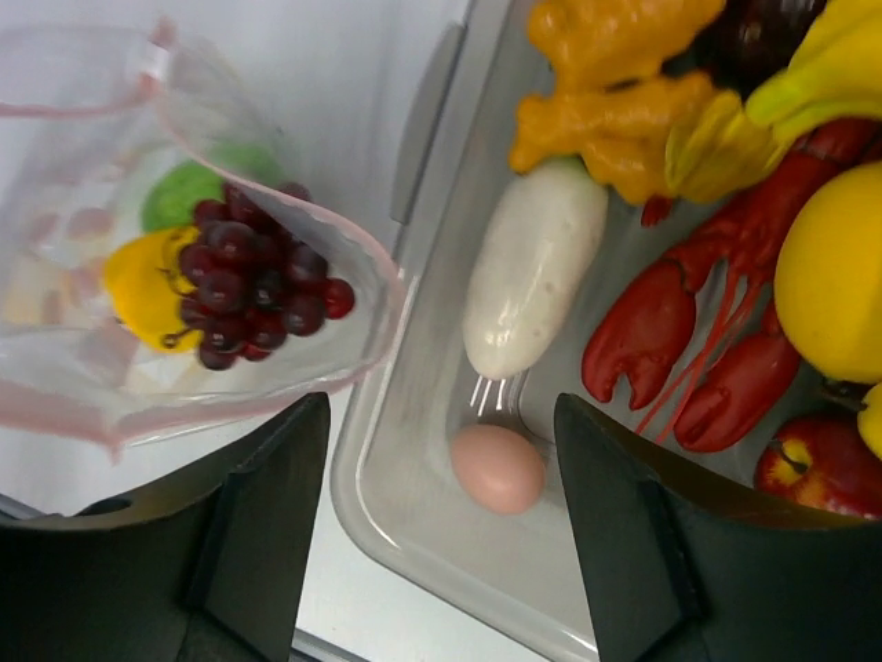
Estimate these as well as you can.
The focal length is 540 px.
Input: Which way should the gripper drift, left or right, to steer clear of the lemon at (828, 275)?
Output: Left
Input: If the camera pans steadily, which direction, left or right, keeps the lemon in view the longest?
Output: Right
